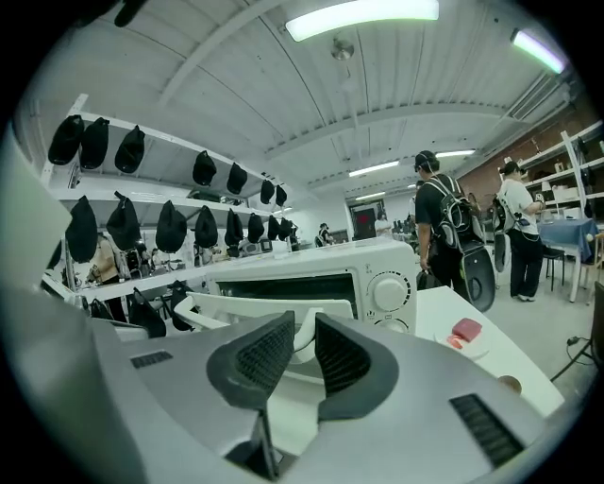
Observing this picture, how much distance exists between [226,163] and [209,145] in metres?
1.335

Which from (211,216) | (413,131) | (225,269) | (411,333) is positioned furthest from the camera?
(413,131)

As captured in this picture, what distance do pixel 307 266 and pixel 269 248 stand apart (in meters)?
1.531

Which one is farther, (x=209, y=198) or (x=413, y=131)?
(x=413, y=131)

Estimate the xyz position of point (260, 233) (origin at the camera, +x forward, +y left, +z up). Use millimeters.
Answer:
(1195, 379, 86)

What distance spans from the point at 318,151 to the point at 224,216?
8.218 feet

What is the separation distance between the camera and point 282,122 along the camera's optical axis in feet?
5.690

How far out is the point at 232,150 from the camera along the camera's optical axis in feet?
6.406

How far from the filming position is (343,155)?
2.873m

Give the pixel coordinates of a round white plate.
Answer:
(481, 348)

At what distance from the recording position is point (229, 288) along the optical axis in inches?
13.00

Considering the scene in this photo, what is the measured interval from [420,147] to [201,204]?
4.450 meters

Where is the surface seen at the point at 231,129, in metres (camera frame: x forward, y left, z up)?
(1.616, 1.051, 1.646)

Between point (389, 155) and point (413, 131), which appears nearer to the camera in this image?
point (413, 131)

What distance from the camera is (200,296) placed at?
19.8 centimetres

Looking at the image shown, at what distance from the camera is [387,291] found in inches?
5.79

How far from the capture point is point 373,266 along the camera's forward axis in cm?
16.1

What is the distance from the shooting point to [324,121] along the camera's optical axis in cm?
181.9
